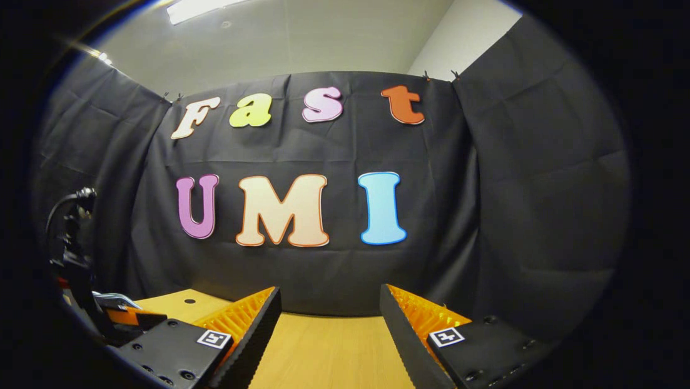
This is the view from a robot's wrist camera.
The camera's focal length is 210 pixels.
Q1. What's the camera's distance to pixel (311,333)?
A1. I'd estimate 0.529 m.

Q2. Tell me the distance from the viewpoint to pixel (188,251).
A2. About 0.673 m from the camera.

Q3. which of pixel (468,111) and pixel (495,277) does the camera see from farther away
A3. Pixel (468,111) is further away.

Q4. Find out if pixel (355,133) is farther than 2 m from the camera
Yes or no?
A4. no

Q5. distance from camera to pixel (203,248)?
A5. It's about 0.679 m away.

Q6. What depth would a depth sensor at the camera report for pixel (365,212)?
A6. It's about 0.762 m away.

